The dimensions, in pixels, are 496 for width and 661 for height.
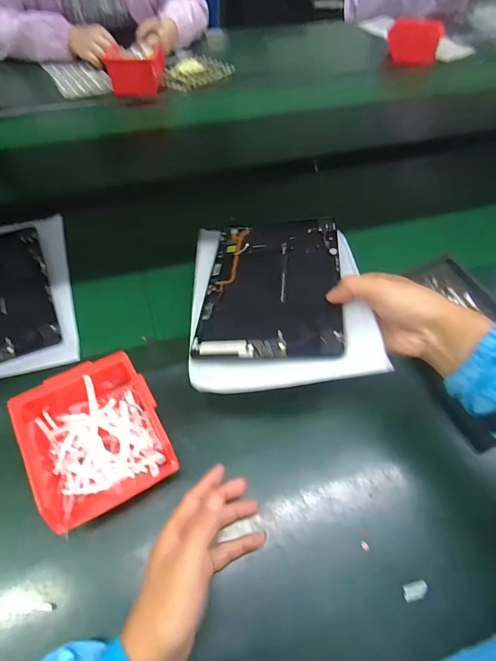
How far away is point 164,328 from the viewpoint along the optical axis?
520mm

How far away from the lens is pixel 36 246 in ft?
1.921

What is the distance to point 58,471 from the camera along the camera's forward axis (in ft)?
1.279

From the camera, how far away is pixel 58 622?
1.118 ft

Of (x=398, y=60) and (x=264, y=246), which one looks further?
(x=398, y=60)

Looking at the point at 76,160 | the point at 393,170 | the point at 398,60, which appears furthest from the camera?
the point at 393,170

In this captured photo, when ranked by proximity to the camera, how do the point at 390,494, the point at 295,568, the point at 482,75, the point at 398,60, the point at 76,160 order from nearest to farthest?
1. the point at 295,568
2. the point at 390,494
3. the point at 76,160
4. the point at 398,60
5. the point at 482,75

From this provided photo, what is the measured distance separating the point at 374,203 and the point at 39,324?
4.984 feet

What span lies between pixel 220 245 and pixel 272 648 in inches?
17.17

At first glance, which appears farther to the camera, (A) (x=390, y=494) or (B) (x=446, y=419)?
(B) (x=446, y=419)

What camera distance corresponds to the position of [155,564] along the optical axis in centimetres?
30.5

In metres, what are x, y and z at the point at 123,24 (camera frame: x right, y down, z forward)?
(-0.339, -0.832, 1.055)

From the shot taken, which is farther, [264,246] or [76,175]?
[76,175]

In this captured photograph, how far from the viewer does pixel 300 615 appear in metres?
0.357

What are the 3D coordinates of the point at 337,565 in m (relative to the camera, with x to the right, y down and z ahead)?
(0.087, 0.228, 0.376)

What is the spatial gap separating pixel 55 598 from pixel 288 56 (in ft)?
8.860

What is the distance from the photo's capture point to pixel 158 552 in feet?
1.017

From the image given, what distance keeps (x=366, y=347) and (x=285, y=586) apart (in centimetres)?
23.8

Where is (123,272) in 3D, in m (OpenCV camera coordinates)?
(-0.182, -0.084, 0.568)

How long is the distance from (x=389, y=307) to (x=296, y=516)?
231 millimetres

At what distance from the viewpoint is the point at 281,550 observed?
38.0 centimetres

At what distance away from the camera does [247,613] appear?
36.0 centimetres

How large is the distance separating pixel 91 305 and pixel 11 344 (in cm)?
10.8
